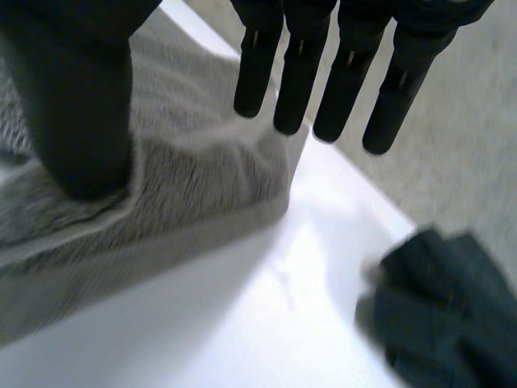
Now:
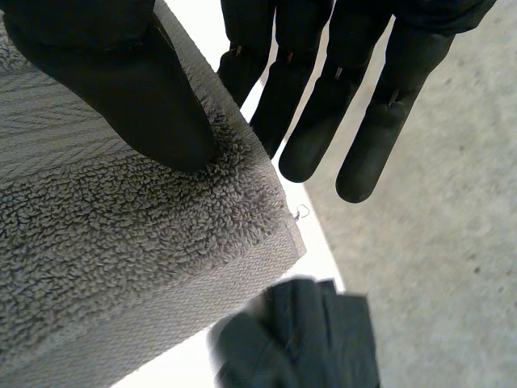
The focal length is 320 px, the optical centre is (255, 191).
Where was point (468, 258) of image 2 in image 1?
out of view
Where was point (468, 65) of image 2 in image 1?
out of view
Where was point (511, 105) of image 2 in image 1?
out of view
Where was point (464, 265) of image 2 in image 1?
out of view
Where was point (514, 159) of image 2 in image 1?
out of view
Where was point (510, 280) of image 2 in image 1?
out of view
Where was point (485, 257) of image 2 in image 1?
out of view
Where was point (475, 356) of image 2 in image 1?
out of view
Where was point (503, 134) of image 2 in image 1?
out of view
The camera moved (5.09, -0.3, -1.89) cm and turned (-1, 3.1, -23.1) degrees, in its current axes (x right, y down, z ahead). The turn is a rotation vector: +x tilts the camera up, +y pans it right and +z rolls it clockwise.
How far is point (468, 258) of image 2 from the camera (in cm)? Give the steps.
Match in image 1: out of view, so can't triangulate
Depth ≈ 49.1 cm
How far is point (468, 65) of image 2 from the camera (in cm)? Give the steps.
Match in image 1: out of view, so can't triangulate
Depth ≈ 44.1 cm
